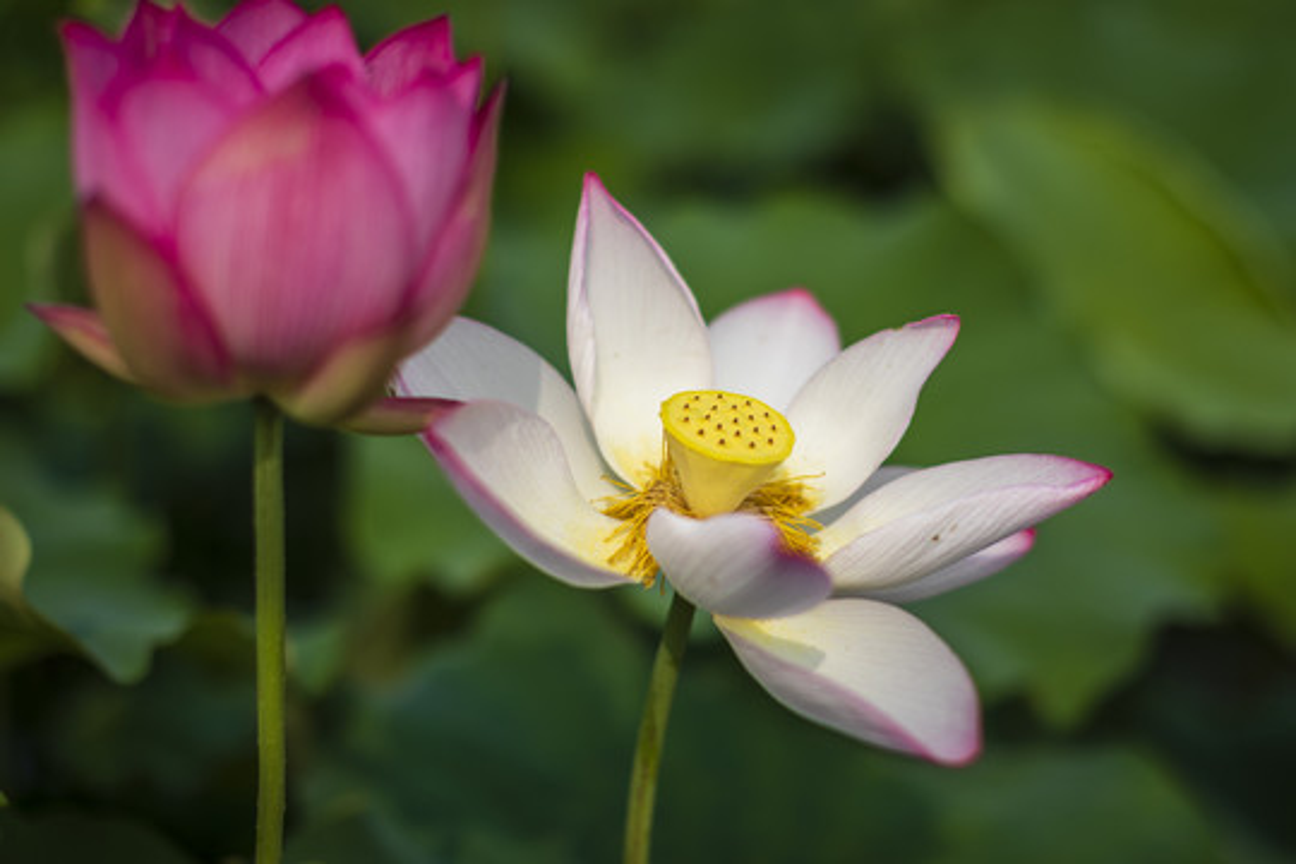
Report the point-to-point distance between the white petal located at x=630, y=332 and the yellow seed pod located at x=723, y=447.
approx 5.8 centimeters
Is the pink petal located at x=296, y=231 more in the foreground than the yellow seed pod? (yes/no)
Yes.
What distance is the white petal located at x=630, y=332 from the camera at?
Approximately 60.6 centimeters.
